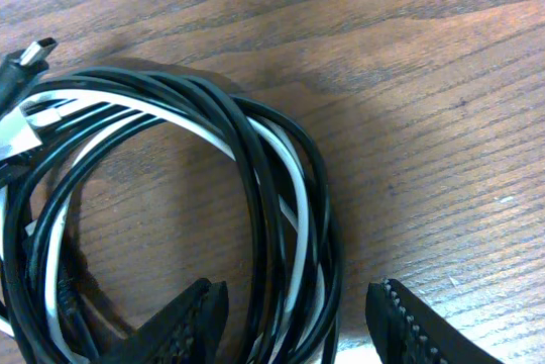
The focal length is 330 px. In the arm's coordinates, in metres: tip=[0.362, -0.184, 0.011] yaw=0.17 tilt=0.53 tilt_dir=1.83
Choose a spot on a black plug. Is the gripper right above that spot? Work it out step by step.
Black plug: at (18, 70)
Where the gripper would land: (295, 294)
Offset right in the image ≈ -0.062 m
Offset up in the image ≈ 0.056 m
Image right, in the arm's axes = (cos(yaw), sin(yaw)) = (cos(0.17), sin(0.17)) = (0.986, 0.169)
Image up, in the arm's axes = (-sin(yaw), cos(yaw)) = (-0.169, 0.986)
Move = offset right * image right + offset up * image up = -0.062 * (0.986, 0.169) + 0.056 * (-0.169, 0.986) = (-0.071, 0.045) m
Goal = tip + move = (0.362, -0.184) + (-0.071, 0.045) = (0.291, -0.139) m
Length of the move = sqrt((-0.071)^2 + 0.045^2) = 0.084 m
Lined up (within 0.02 m)? 0.084 >= 0.02, so no
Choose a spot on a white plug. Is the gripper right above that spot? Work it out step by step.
White plug: at (9, 131)
Where the gripper would land: (295, 294)
Offset right in the image ≈ -0.085 m
Offset up in the image ≈ 0.047 m
Image right, in the arm's axes = (cos(yaw), sin(yaw)) = (cos(0.17), sin(0.17)) = (0.986, 0.169)
Image up, in the arm's axes = (-sin(yaw), cos(yaw)) = (-0.169, 0.986)
Move = offset right * image right + offset up * image up = -0.085 * (0.986, 0.169) + 0.047 * (-0.169, 0.986) = (-0.092, 0.032) m
Goal = tip + move = (0.362, -0.184) + (-0.092, 0.032) = (0.270, -0.152) m
Length of the move = sqrt((-0.092)^2 + 0.032^2) = 0.097 m
Lined up (within 0.02 m)? 0.097 >= 0.02, so no
